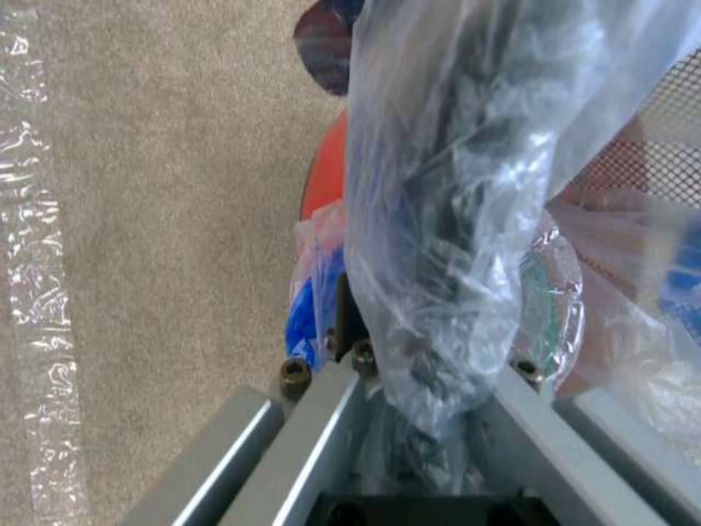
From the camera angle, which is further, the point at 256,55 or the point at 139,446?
the point at 256,55

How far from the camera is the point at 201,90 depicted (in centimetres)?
35.9

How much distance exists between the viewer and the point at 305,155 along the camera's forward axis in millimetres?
390

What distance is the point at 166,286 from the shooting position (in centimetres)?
34.7

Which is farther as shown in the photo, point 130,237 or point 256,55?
point 256,55

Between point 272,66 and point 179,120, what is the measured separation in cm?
10.4

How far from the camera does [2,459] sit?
0.308m

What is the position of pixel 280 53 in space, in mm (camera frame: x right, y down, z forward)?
(-76, -170, 385)

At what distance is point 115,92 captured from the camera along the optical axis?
0.335m

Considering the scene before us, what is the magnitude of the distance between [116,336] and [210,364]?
0.287 ft

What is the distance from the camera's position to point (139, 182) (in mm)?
341

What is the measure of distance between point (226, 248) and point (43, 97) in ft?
0.615

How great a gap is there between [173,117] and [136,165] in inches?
1.95

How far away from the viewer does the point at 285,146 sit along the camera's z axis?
0.384m

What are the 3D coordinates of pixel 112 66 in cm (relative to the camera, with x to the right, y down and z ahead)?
(-22.6, -13.9, 33.4)

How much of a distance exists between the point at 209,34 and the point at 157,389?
0.272 metres

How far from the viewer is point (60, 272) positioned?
321 mm

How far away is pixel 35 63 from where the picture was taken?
1.038ft

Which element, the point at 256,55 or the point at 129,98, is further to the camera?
the point at 256,55

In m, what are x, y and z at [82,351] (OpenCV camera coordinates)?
(-0.247, 0.062, 0.325)

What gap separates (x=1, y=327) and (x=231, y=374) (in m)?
0.196
